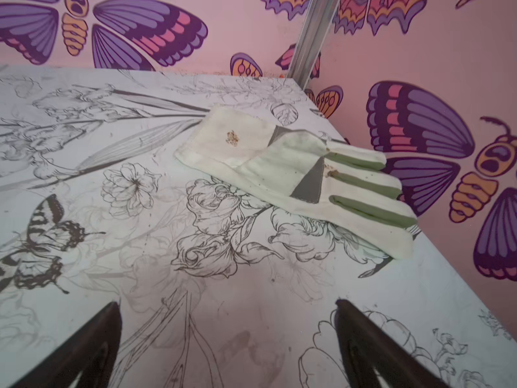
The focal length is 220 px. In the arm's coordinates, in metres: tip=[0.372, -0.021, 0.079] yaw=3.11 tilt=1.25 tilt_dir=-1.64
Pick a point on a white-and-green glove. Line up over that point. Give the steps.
White-and-green glove: pixel (292, 175)
Spot straight below the gripper: (215, 349)
Error right in the picture ~ 0.067 m
Error up in the picture ~ 0.131 m
Picture right, in the arm's axes = (cos(yaw), sin(yaw)) = (cos(3.11), sin(3.11)) = (-1.000, 0.032)
Picture up, in the arm's axes = (-sin(yaw), cos(yaw)) = (-0.032, -1.000)
Move = error right * picture right + error up * picture up = 0.067 * (-1.000, 0.032) + 0.131 * (-0.032, -1.000) = (-0.071, -0.129) m
New position = tip + move = (0.372, -0.021) + (-0.071, -0.129) = (0.301, -0.150) m
Length of the move = sqrt((-0.071)**2 + (-0.129)**2) = 0.147 m
Already lined up (within 0.02 m)? 0.147 >= 0.02, so no
